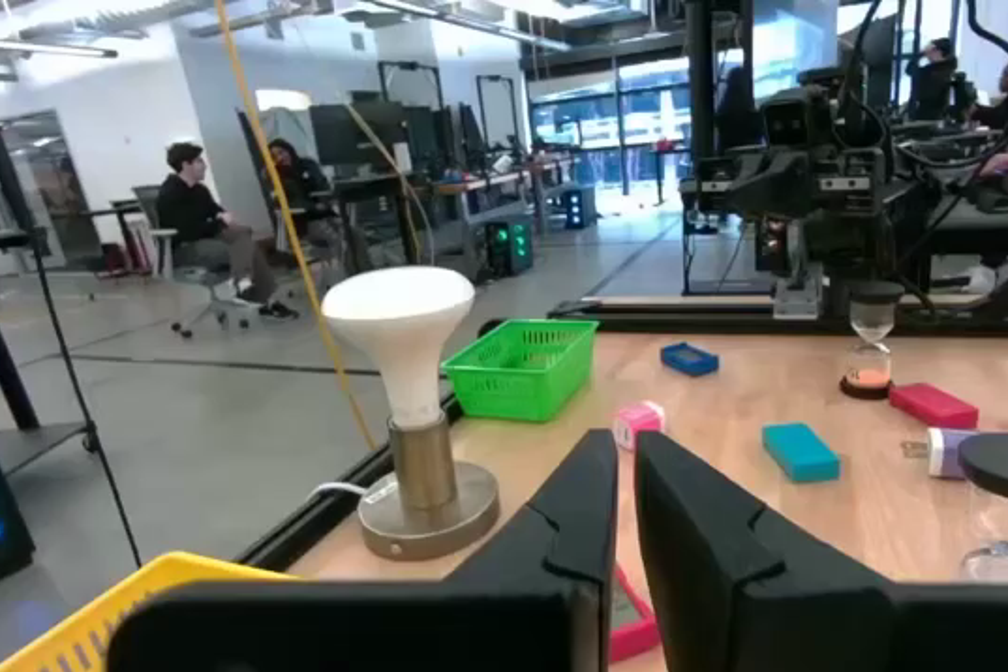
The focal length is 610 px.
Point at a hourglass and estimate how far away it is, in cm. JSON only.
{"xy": [866, 381], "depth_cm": 54.2}
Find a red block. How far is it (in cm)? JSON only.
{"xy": [920, 397], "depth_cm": 50.2}
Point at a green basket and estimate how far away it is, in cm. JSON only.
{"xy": [519, 372], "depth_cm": 54.5}
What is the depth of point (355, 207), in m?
4.182
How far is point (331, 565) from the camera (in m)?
0.396
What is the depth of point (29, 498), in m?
2.281
